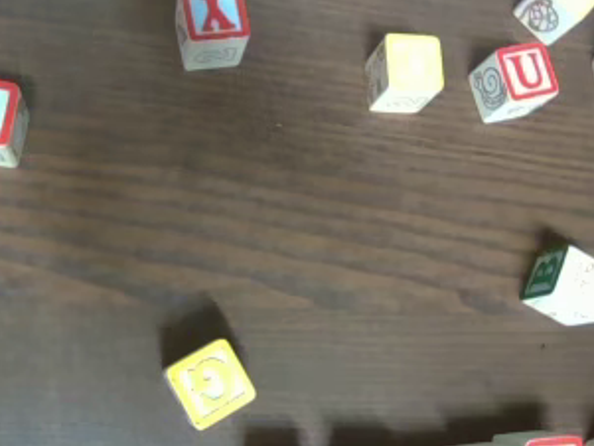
Quick one: depth of the yellow-sided cube @ x=208, y=379 (millimetres)? Roughly is fine. Number only. 278
How much is the width of the yellow-sided cube @ x=208, y=379 (millimetres)? Roughly is fine. Number only. 30
